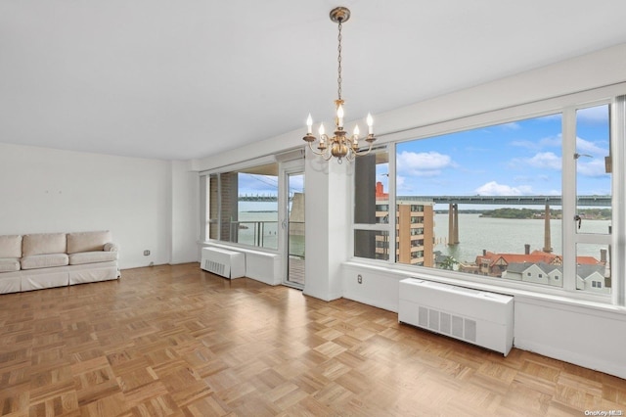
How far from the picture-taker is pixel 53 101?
3426 mm

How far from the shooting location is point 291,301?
436 cm

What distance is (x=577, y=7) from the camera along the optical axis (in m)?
1.85

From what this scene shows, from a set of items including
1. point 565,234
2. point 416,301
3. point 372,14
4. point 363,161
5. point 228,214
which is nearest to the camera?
point 372,14

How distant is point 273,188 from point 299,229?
1.05 meters

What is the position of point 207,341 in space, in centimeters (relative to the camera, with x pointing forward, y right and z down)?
(302, -103, 130)

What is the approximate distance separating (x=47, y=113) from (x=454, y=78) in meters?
4.72

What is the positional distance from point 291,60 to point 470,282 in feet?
9.27

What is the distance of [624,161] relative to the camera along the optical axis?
245 centimetres

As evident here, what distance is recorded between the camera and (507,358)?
8.73ft

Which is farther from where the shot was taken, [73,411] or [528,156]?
[528,156]

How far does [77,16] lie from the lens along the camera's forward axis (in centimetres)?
192

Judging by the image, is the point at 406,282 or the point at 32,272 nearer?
the point at 406,282

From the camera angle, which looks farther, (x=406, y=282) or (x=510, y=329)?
(x=406, y=282)

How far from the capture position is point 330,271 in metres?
4.35

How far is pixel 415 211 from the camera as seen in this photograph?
3906 mm

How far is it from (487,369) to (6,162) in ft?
25.5

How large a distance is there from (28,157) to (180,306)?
4.45 meters

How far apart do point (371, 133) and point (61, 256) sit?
5875mm

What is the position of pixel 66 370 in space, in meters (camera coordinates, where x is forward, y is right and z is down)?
(2.47, -1.98, 1.30)

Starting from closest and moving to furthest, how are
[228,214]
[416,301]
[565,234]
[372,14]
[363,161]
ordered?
[372,14] → [565,234] → [416,301] → [363,161] → [228,214]

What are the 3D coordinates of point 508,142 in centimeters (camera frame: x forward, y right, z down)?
(312, 197, -67)

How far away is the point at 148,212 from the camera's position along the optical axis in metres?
7.12
